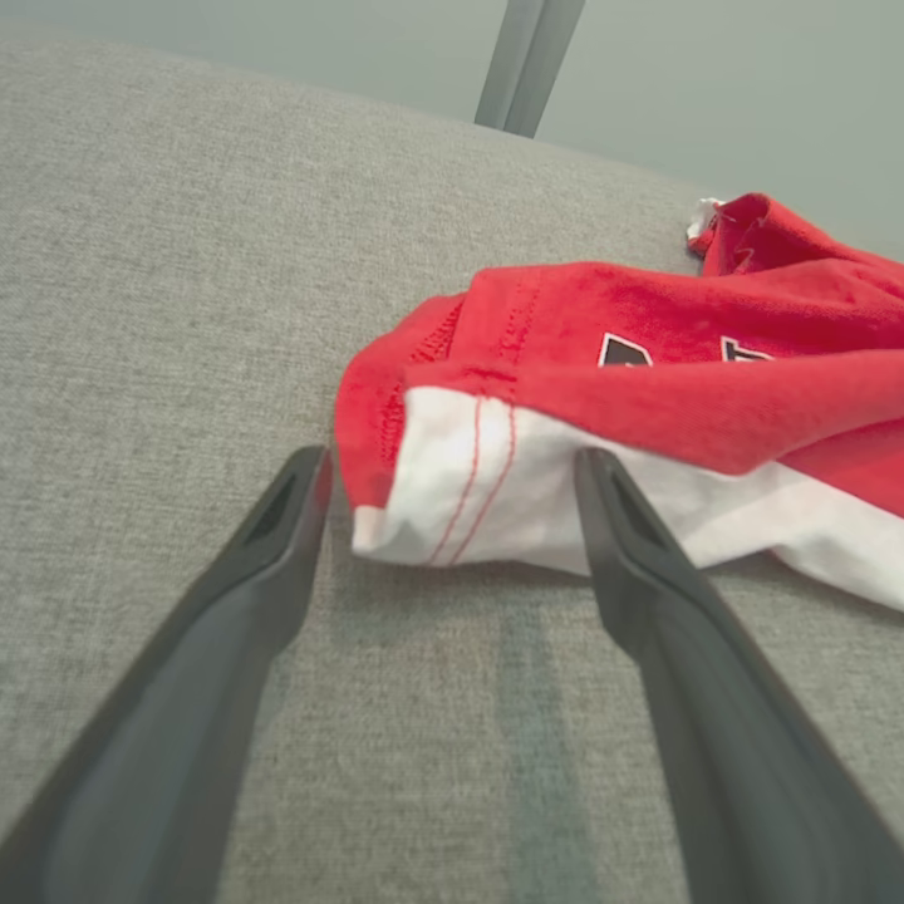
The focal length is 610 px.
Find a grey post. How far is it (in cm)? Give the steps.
Position in the image: (525, 63)
Opposite edges: (493, 51), (559, 70)
Size in the image = √((559 - 493)² + (70 - 51)²) = 69 px
Physical size ≈ 6.8 cm
Distance = focal length × physical size / size in the image = 610 × 6.8 / 69 = 60.1 cm
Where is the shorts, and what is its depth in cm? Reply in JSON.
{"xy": [888, 389], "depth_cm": 14.2}
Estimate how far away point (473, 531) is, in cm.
10.3
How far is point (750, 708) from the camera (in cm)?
6.4
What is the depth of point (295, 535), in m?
0.085
